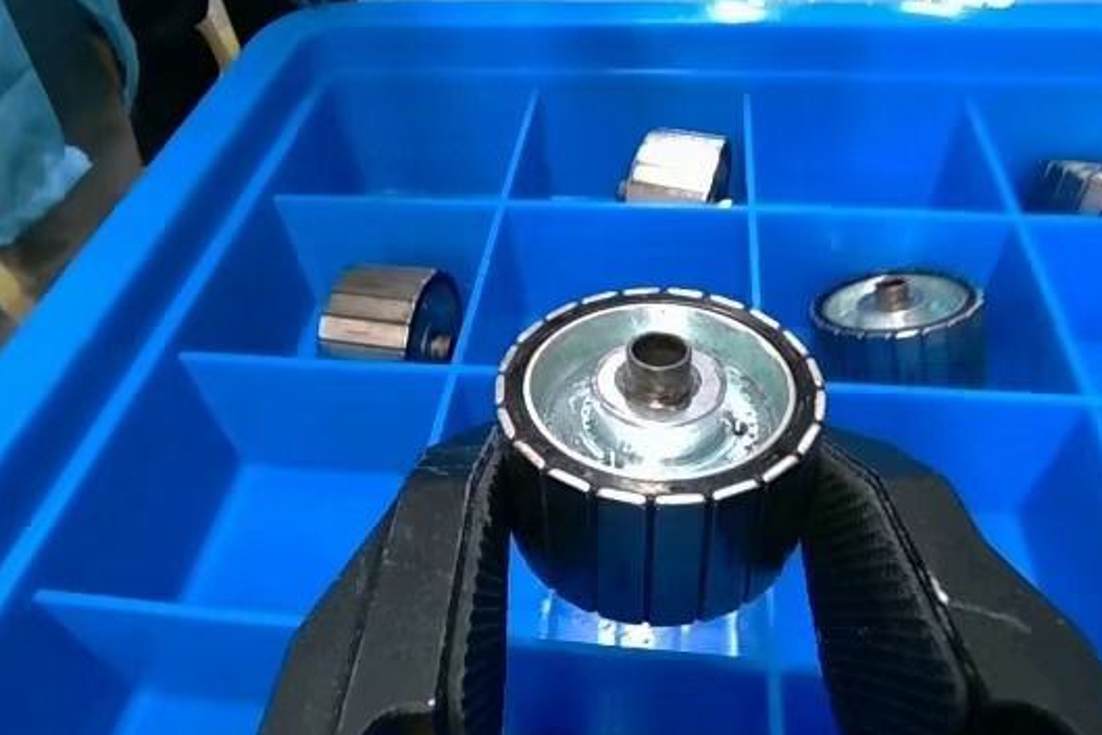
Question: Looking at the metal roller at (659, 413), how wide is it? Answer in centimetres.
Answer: roughly 3.0 centimetres

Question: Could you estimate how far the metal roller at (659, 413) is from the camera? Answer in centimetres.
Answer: roughly 8.3 centimetres

